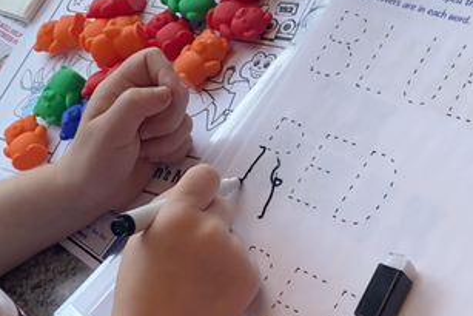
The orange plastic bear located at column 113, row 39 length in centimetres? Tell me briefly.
I'd guess 4.1 centimeters.
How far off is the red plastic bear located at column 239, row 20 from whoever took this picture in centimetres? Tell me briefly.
Its depth is about 66.2 centimeters.
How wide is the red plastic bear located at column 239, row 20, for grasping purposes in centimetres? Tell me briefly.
About 2.3 centimeters.
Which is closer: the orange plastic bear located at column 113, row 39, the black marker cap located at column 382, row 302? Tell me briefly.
Closer: the black marker cap
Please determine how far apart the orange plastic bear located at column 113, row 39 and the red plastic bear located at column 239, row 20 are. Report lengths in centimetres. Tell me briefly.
I'd say 9.4 centimeters.
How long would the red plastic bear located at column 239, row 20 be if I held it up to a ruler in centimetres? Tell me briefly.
It comes to about 4.0 centimeters.
